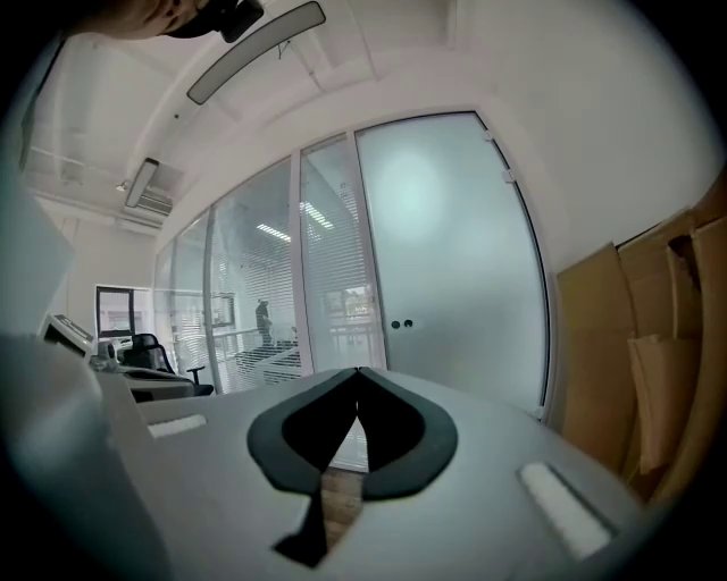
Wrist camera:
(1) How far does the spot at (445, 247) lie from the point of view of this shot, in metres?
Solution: ~0.754 m.
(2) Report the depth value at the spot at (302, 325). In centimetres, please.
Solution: ~90.5 cm.
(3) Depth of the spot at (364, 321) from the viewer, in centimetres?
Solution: ~83.2 cm.
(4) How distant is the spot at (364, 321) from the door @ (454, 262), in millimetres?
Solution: ~519 mm.
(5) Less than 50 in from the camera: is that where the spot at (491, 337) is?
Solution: Yes.
